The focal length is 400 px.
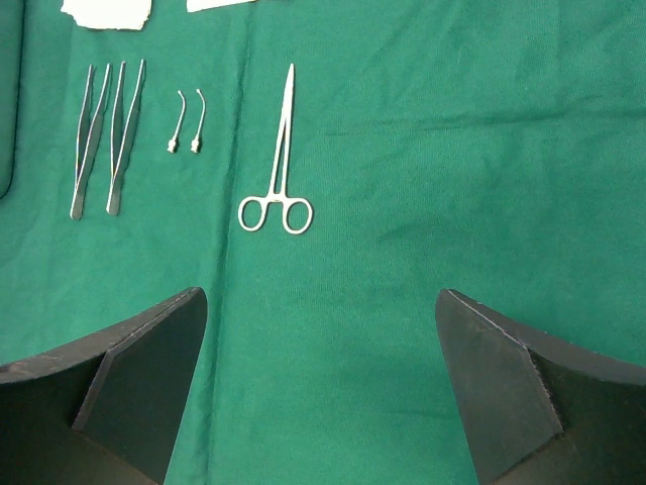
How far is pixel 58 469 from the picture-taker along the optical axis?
7.1cm

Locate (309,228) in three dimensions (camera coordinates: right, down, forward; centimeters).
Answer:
(-0.8, -0.9, 27.9)

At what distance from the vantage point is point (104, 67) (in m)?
0.35

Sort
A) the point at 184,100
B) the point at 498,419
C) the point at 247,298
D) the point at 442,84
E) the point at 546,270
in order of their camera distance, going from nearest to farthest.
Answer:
the point at 498,419 → the point at 546,270 → the point at 442,84 → the point at 247,298 → the point at 184,100

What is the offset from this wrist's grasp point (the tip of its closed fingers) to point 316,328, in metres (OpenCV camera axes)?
(0.000, 0.041, 0.121)

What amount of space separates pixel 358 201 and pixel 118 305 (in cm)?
21.2

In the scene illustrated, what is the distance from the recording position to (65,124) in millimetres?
358

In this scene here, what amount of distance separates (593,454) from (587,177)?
215 mm

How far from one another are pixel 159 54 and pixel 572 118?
316mm

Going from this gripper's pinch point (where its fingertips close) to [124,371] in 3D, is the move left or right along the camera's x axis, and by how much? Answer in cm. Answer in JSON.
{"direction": "left", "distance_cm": 4.2}

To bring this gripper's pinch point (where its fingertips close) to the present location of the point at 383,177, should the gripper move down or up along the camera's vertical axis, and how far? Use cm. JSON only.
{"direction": "up", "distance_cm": 6.2}

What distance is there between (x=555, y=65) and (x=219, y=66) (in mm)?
239

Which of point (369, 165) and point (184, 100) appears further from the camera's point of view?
point (184, 100)

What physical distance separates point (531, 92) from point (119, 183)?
0.32m

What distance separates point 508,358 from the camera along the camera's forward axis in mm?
89

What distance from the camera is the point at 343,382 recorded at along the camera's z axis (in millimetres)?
262

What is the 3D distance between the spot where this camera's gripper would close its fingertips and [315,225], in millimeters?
132

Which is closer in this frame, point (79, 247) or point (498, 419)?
point (498, 419)

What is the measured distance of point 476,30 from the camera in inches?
10.16

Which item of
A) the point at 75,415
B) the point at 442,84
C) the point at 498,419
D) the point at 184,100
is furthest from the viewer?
the point at 184,100

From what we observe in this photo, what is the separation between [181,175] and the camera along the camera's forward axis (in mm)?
315

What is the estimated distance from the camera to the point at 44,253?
35.0cm

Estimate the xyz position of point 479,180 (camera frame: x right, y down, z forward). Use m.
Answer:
(0.100, -0.038, 0.248)

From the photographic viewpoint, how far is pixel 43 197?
35.7cm

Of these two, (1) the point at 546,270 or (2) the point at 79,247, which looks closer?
(1) the point at 546,270

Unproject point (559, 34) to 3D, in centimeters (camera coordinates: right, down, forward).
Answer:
(14.8, -12.7, 24.3)

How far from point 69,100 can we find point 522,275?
1.315ft
